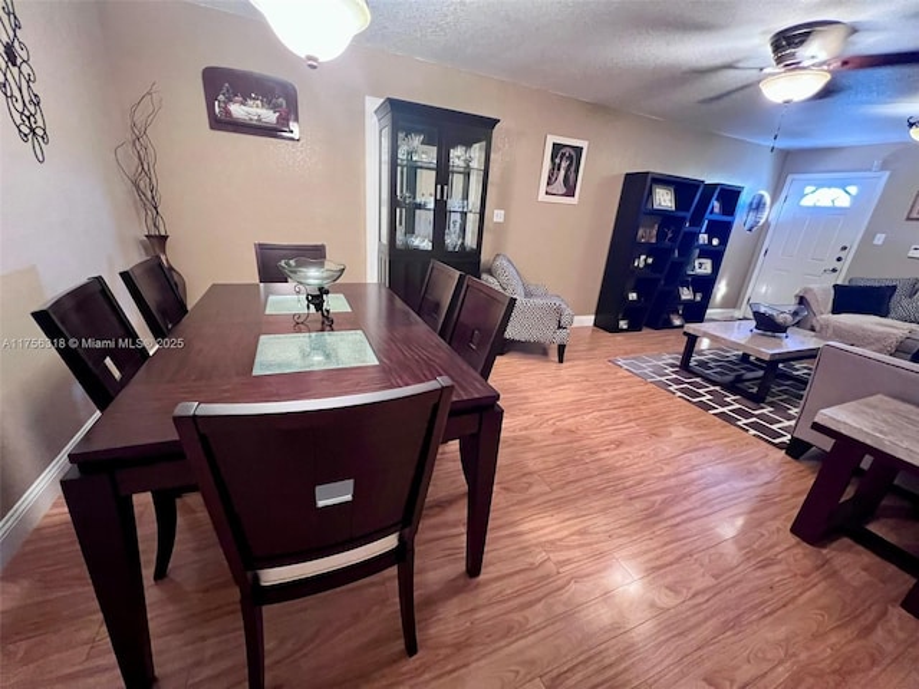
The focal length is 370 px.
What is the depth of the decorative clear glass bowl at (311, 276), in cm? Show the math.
Edges: (278, 265), (345, 270)
Actual span ≈ 26.4 cm
Span in the image = √((345 - 278)² + (270 - 265)²) = 67 px
Distance from the camera = focal length × actual span / span in the image = 370 × 26.4 / 67 = 145.8 cm
